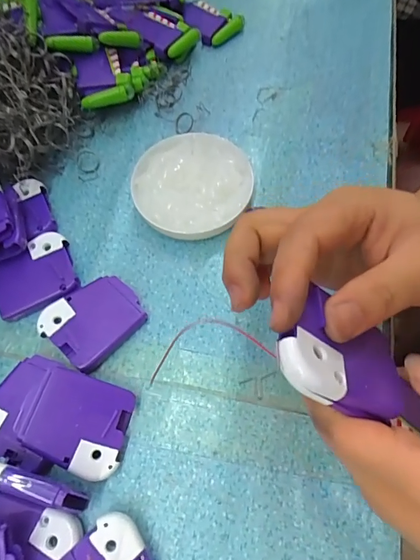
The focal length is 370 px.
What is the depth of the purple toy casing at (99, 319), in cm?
25.5
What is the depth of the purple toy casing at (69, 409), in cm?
22.3
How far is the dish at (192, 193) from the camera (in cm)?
28.9
